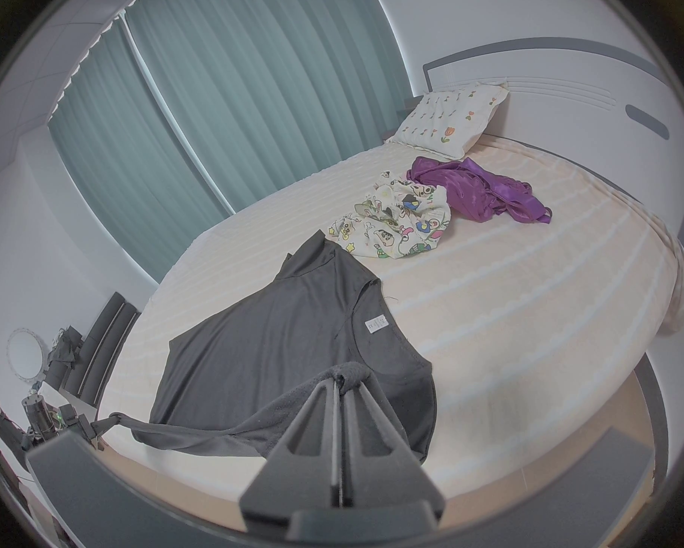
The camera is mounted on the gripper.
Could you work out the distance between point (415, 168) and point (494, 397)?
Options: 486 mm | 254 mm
486 mm
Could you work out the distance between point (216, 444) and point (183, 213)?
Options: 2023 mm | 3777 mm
2023 mm
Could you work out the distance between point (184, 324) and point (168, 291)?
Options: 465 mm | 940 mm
465 mm
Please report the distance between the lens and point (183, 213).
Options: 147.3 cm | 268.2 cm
147.3 cm
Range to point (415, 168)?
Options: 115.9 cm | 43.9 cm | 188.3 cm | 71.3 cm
43.9 cm
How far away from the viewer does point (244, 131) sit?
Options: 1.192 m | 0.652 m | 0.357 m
1.192 m
